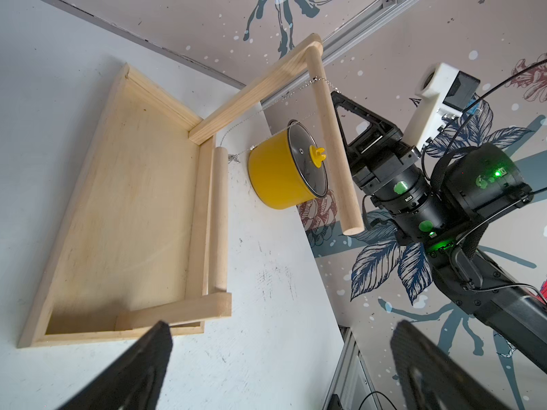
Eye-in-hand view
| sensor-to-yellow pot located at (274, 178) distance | 0.47 metres. |
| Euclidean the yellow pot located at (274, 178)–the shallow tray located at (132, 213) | 0.26 metres. |
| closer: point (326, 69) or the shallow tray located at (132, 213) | The shallow tray located at (132, 213). |
